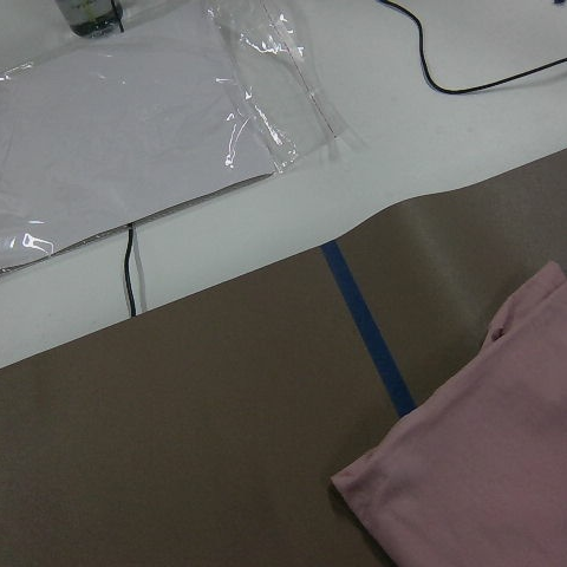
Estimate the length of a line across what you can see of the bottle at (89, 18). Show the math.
True size ≈ 6.5 cm
Edge pixels: (65, 18), (119, 18)
Size in the image = 119 − 65 = 54 px
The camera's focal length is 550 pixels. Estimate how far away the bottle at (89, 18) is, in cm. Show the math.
Depth = focal length × true size ÷ size in the image = 550 × 6.5 ÷ 54 = 66.2 cm
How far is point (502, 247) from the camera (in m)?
0.316
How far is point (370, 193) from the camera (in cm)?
48.3
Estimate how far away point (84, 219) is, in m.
0.518
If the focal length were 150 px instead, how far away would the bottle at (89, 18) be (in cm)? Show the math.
Depth = focal length × true size ÷ size in the image = 150 × 6.5 ÷ 54 = 18.1 cm
